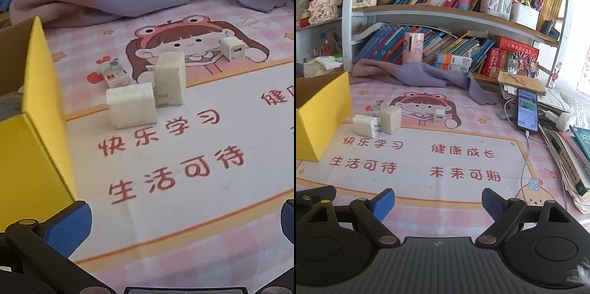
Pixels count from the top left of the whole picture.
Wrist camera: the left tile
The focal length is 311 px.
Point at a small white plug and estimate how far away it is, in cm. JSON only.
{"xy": [233, 49], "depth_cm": 42.5}
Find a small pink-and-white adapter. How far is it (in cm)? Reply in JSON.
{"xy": [114, 75], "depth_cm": 40.3}
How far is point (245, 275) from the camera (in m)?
0.21
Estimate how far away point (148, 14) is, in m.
0.60
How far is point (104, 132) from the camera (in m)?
0.34
